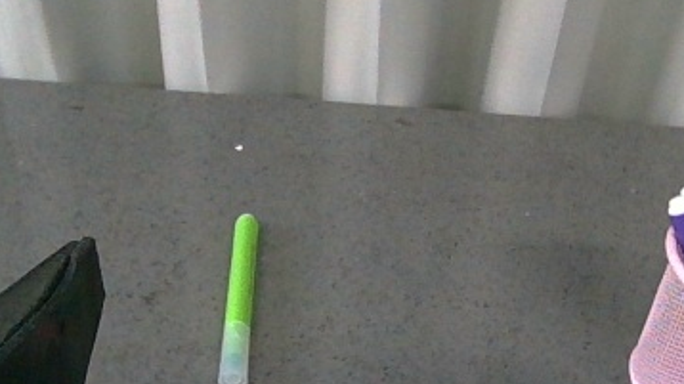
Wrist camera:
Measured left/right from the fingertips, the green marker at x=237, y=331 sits 0.063 m to the left.
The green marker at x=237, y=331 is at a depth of 0.439 m.
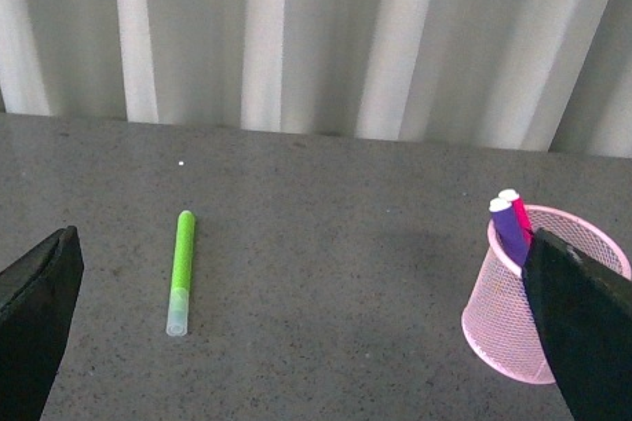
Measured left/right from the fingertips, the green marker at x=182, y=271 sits 0.063 m to the left.
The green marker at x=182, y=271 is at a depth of 0.462 m.
